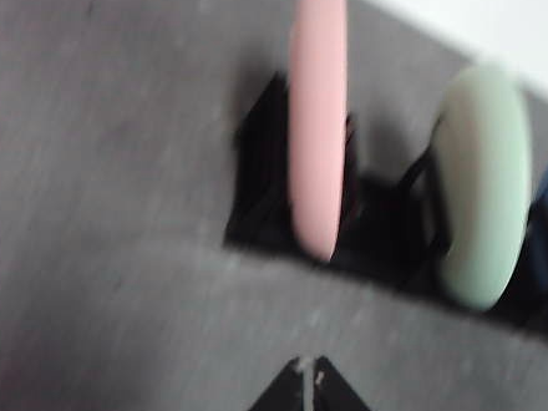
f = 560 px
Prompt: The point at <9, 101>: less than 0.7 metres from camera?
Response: yep

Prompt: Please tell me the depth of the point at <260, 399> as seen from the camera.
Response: 0.100 metres

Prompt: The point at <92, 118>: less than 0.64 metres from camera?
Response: yep

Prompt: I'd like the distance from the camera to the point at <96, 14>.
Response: 0.487 metres

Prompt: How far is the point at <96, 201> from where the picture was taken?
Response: 0.388 metres

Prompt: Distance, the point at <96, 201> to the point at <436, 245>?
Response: 0.250 metres

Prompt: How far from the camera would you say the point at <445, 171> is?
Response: 0.442 metres

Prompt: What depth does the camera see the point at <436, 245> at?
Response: 0.430 metres

